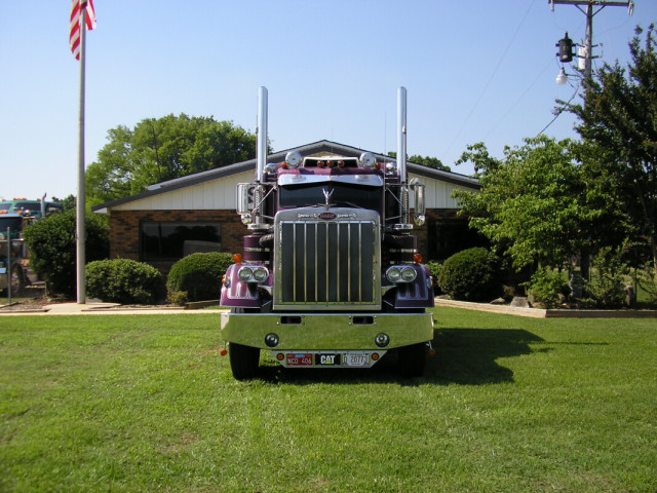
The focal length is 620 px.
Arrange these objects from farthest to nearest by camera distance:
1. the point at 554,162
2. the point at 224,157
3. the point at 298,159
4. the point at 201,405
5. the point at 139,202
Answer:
the point at 224,157, the point at 139,202, the point at 554,162, the point at 298,159, the point at 201,405

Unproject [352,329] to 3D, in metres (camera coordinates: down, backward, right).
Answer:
(0.93, -6.95, 0.27)

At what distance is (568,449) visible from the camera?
4.84 m

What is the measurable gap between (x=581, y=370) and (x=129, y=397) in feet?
17.4

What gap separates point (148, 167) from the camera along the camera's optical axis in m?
54.7

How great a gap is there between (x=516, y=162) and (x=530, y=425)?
521 inches

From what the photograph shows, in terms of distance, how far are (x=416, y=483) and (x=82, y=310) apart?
38.9ft

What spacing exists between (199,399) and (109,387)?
0.95 metres

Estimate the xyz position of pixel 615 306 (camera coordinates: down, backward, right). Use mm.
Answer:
(1408, -14539, 6725)

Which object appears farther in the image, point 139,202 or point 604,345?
point 139,202

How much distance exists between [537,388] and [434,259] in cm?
1341

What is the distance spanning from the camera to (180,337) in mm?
9906

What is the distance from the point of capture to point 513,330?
1150cm

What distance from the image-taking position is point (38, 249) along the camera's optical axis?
697 inches

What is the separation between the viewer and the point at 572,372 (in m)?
7.50

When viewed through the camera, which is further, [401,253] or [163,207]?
[163,207]

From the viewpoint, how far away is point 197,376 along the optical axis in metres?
7.21

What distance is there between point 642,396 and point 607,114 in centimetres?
927

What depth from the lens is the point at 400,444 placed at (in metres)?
4.89

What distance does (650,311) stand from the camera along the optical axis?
1352 cm

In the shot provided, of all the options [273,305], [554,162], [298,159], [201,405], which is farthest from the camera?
[554,162]

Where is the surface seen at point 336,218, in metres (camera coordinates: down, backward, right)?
(-0.33, -7.26, 0.09)

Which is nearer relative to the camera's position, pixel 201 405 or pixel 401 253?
pixel 201 405
